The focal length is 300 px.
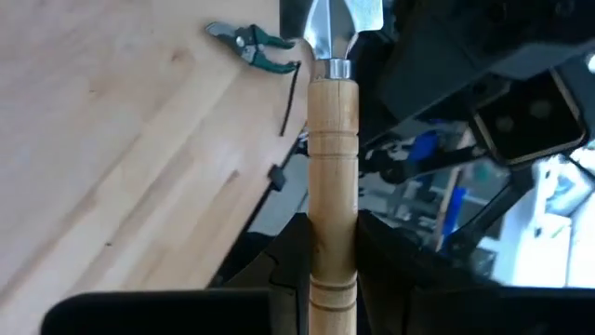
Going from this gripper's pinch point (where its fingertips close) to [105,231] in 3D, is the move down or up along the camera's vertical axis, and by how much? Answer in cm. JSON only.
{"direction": "down", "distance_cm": 3.9}

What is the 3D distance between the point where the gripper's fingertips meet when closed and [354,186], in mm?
23

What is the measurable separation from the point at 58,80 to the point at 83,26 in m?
0.046

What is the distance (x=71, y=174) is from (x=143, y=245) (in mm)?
112

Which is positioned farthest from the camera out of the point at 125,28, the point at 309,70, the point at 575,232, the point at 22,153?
the point at 575,232

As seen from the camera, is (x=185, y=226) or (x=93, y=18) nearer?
(x=93, y=18)

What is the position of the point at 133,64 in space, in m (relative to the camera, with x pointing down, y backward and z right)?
(-0.096, -0.270, -0.151)

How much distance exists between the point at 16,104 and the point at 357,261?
10.12 inches

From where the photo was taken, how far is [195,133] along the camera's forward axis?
350 millimetres

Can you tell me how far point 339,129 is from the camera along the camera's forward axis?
8.9 centimetres

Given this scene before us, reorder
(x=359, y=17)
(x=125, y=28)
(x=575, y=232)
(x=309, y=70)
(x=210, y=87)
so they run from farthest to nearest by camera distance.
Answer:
(x=575, y=232)
(x=309, y=70)
(x=210, y=87)
(x=125, y=28)
(x=359, y=17)

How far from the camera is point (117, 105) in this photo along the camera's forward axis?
26.7cm

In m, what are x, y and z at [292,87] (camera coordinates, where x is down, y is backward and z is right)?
(-0.130, -0.474, -0.012)

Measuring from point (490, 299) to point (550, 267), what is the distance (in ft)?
14.580

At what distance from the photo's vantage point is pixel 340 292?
0.300 ft

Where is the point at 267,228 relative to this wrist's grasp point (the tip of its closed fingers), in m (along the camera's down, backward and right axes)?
(0.084, -0.428, -0.069)

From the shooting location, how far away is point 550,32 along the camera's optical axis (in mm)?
103

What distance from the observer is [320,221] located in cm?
9.2

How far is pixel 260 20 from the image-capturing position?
0.394m

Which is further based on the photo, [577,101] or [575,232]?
[575,232]

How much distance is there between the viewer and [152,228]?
0.332m

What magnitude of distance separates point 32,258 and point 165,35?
223mm

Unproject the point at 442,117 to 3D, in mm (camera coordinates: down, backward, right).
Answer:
(-30, -172, 81)

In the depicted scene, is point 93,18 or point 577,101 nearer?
point 577,101

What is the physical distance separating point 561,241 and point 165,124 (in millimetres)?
4509

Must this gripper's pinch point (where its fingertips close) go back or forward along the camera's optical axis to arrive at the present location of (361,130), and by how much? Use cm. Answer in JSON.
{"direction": "forward", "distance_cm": 2.4}

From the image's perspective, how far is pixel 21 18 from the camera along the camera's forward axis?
7.90 inches
